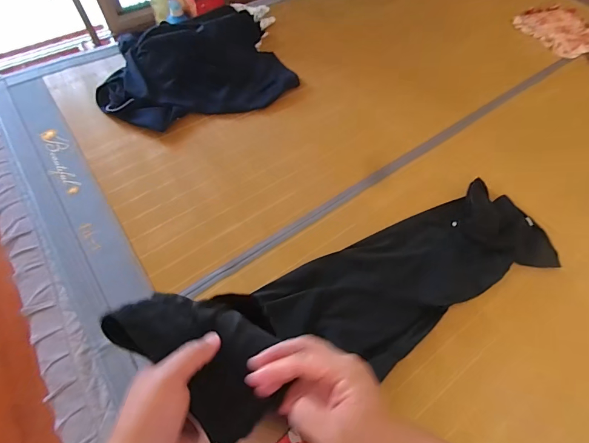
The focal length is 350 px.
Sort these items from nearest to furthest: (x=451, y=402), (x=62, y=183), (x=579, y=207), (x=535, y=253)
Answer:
1. (x=451, y=402)
2. (x=535, y=253)
3. (x=62, y=183)
4. (x=579, y=207)

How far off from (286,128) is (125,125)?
42.7 centimetres

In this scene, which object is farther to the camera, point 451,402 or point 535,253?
point 535,253

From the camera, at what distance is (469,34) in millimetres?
1253

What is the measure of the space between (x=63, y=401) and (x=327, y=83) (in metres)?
1.012

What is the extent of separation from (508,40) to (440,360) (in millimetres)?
1205

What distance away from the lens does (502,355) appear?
24.81 inches

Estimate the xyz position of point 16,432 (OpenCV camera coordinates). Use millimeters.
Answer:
(-951, 723, 1286)

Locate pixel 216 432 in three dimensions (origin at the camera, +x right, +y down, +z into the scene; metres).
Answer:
(-0.069, 0.188, 0.324)

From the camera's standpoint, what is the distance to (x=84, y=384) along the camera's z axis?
2.146 ft

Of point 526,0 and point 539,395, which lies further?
point 526,0

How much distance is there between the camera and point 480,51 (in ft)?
4.022

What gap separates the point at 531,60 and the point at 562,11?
1.070 feet

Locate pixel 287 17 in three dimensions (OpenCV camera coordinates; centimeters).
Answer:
(-2.3, -73.0, 125.4)

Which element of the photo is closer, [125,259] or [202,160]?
[125,259]

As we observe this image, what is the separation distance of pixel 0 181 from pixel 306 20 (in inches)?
40.75

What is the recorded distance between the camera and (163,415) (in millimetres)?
287

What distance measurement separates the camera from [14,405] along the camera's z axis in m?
1.291

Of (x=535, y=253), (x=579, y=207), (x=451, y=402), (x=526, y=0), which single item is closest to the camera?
(x=451, y=402)

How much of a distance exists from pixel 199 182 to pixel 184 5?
1457 mm

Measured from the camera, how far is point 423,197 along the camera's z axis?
85.2 centimetres

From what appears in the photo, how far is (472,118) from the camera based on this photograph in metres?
1.061

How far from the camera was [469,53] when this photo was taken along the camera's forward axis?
1227 millimetres
